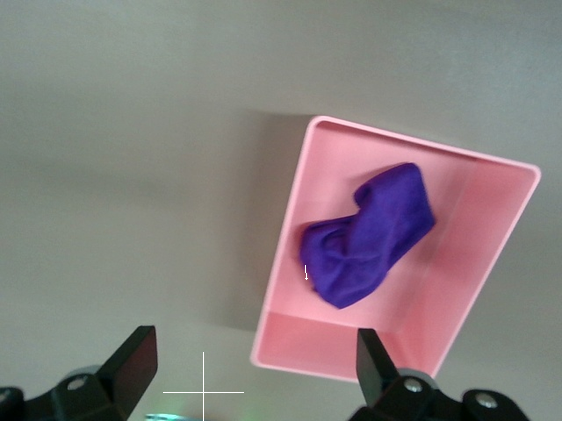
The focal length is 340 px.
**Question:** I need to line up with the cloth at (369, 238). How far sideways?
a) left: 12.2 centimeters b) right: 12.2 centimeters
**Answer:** b

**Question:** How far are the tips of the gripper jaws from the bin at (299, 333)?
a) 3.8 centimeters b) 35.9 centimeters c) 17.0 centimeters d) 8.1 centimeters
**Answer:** b

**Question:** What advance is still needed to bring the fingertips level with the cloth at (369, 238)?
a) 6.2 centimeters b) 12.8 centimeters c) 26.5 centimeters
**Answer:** c

